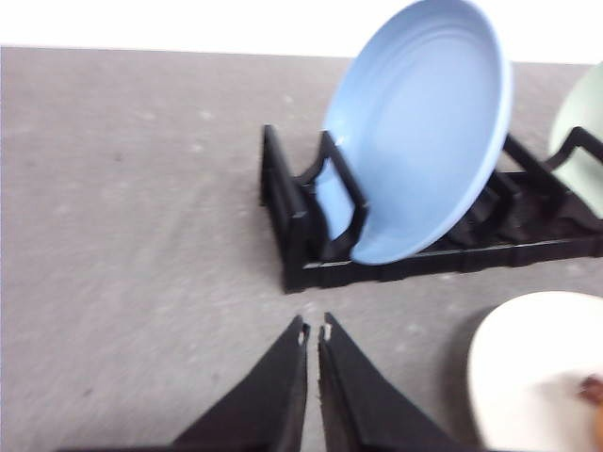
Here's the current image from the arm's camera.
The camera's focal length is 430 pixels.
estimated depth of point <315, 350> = 4.5 inches
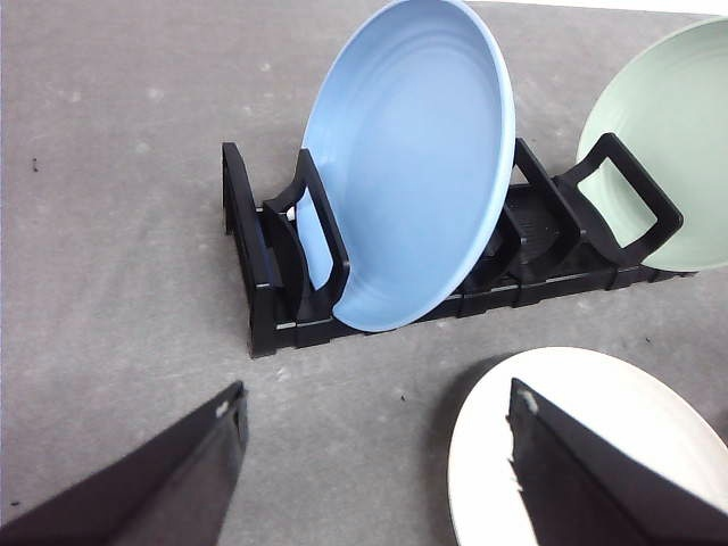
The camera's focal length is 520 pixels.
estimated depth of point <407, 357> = 14.4 inches
